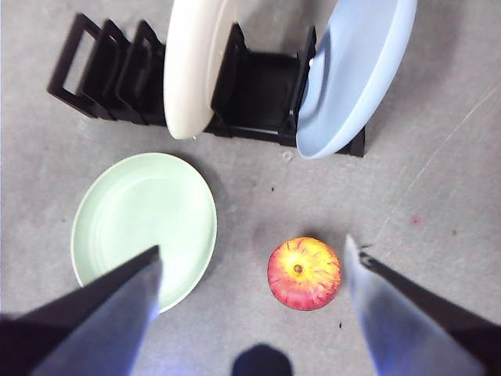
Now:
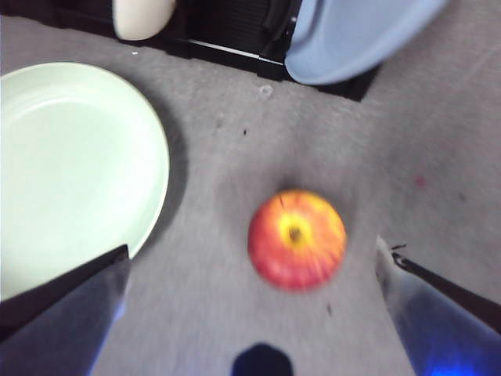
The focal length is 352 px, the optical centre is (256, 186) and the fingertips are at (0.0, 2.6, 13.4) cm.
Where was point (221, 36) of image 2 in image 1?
[250, 120]
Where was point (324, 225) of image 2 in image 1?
[318, 261]
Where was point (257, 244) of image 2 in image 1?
[271, 276]
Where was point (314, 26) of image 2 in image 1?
[320, 102]
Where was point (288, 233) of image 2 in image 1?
[292, 268]
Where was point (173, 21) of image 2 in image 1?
[215, 117]
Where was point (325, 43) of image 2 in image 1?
[326, 117]
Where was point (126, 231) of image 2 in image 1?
[192, 265]
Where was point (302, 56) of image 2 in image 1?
[309, 129]
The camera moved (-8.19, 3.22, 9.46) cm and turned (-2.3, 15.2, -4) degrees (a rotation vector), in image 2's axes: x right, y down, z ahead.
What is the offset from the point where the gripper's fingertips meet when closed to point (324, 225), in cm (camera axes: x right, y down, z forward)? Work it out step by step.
In image 1: (318, 261)
Lens distortion: small
With the camera's turn undone = (318, 261) rotated by (2.3, -15.2, 4) degrees = (219, 246)
Shift in x = 219 - 324 = -105 px
Pixels from centre = 219 - 256 = -37 px
Depth = (focal length · move right - pixels from centre · move ahead) / shift = (352 · (-8.19) - (-37) · 9.46) / (-105) = (-2882.88 - (-350.02)) / (-105) = -2532.86 / (-105) = 24.1 cm
Right of the camera = (x - centre x) · depth / focal length = (324 - 256) · 24.1 / 352 = 4.7 cm
Down from the camera = (y - centre y) · depth / focal length = (225 - 186) · 24.1 / 352 = 2.7 cm
From the fingertips = (right, down, depth) - fingertips = (4.7, 2.7, 24.1) - (0.0, 2.6, 13.4) = (4.7, 0.1, 10.7) cm
Between the fingers? no
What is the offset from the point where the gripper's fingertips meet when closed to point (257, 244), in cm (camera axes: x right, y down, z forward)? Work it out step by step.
In image 1: (271, 276)
Lens distortion: small
With the camera's turn undone = (271, 276) rotated by (2.3, -15.2, 4) degrees = (171, 261)
Shift in x = 171 - 257 = -86 px
Pixels from centre = 171 - 256 = -85 px
Depth = (focal length · move right - pixels from centre · move ahead) / shift = (352 · (-8.19) - (-85) · 9.46) / (-86) = (-2882.88 - (-804.1)) / (-86) = -2078.78 / (-86) = 24.2 cm
Right of the camera = (x - centre x) · depth / focal length = (257 - 256) · 24.2 / 352 = 0.1 cm
Down from the camera = (y - centre y) · depth / focal length = (244 - 186) · 24.2 / 352 = 4.0 cm
From the fingertips = (right, down, depth) - fingertips = (0.1, 4.0, 24.2) - (0.0, 2.6, 13.4) = (0.1, 1.4, 10.8) cm
Between the fingers? no
